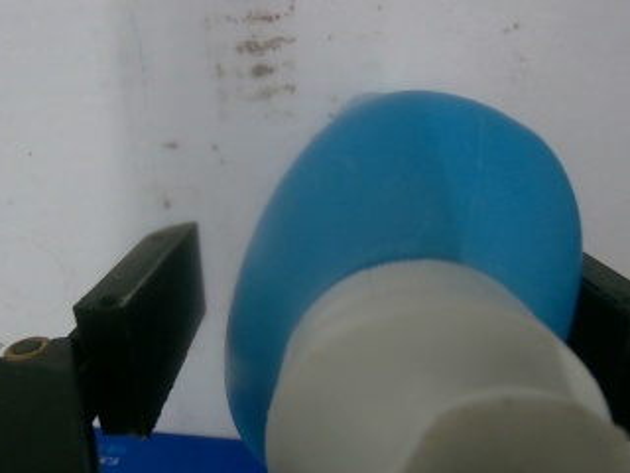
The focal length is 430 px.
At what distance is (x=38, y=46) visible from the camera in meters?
0.210

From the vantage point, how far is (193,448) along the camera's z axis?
260 mm

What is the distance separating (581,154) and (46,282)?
300 millimetres

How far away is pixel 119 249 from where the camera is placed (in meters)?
0.238

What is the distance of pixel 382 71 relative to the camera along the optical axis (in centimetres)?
20.4

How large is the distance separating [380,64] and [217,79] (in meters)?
0.080

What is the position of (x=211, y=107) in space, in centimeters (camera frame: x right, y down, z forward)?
(-5.2, -6.5, 21.3)

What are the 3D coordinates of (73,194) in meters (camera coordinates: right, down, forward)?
(-0.133, -0.023, 0.231)

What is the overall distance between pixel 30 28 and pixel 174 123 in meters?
0.084

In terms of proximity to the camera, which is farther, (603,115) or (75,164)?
(75,164)

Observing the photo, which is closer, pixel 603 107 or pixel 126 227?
pixel 603 107

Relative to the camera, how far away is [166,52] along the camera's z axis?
20.7 cm

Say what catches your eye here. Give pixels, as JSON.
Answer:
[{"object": "bottle", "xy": [412, 225]}]

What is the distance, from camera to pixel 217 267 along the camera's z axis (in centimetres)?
23.7

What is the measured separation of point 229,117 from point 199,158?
0.088ft

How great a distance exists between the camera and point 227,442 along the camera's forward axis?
268 mm

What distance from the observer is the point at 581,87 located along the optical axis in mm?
201
